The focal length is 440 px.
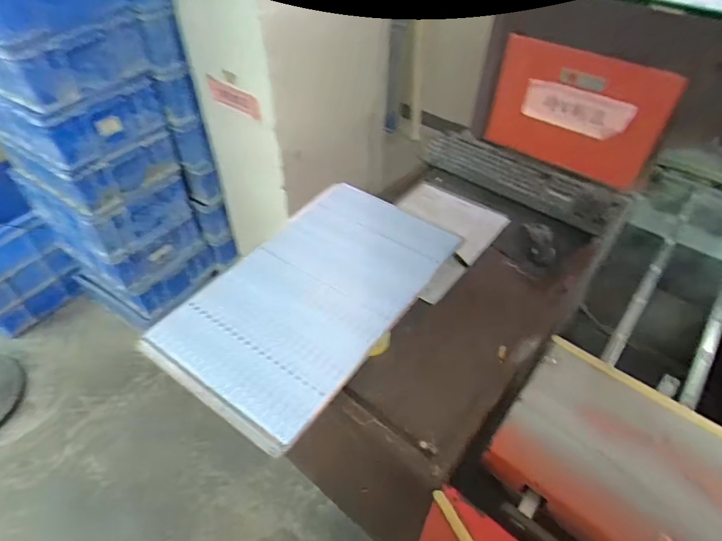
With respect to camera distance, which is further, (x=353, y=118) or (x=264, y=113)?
(x=353, y=118)

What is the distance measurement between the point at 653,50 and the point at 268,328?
760 millimetres

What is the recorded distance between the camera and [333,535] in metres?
1.249

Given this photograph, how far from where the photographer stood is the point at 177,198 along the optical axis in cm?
152.9

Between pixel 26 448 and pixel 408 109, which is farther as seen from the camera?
pixel 408 109

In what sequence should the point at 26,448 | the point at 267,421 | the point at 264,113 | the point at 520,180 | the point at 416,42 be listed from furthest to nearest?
the point at 416,42 > the point at 26,448 > the point at 264,113 > the point at 520,180 > the point at 267,421

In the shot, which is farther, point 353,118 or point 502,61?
point 353,118

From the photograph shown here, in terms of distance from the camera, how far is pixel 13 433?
1.515m

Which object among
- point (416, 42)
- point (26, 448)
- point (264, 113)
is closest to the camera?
point (264, 113)

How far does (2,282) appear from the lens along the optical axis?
164.9cm

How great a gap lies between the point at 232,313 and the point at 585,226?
674mm

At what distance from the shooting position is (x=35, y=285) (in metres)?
1.753

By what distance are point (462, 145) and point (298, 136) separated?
860 millimetres

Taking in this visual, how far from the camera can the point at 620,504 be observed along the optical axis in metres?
0.501

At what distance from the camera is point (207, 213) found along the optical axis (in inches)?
64.63

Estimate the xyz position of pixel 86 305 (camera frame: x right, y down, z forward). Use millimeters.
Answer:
(-1178, 151, 1897)

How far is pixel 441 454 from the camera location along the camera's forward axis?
0.559 meters

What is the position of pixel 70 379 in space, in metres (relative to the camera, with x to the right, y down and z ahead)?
(-1.086, 0.409, 1.652)

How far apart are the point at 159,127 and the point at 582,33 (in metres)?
1.156

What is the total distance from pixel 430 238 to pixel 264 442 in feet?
1.532

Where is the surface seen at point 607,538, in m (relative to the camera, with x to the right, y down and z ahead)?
(0.281, 0.306, 0.504)

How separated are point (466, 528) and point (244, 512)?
102.3cm

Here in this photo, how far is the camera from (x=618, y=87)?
79.9 centimetres
